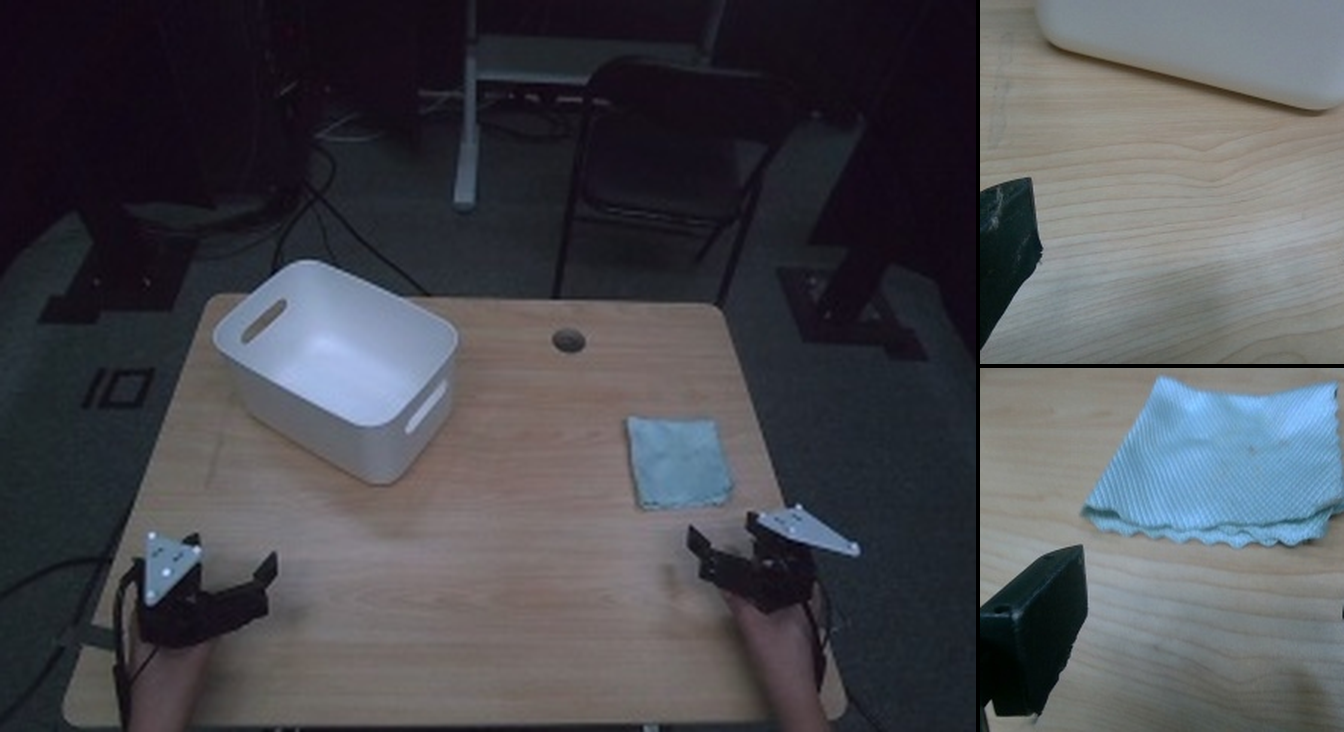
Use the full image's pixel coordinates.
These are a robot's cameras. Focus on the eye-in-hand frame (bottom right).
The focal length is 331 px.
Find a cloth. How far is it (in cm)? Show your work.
Location: (1234, 465)
Opposite edges: (1113, 459), (1343, 467)
Size in pixels = √((1343 − 1113)² + (467 − 459)²) = 230 px
Physical size ≈ 12.1 cm
Depth = focal length × physical size ÷ size in pixels = 331 × 12.1 ÷ 230 = 17.4 cm
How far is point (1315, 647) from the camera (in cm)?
12.0
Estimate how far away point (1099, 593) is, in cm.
14.5
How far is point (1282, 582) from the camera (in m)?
0.139
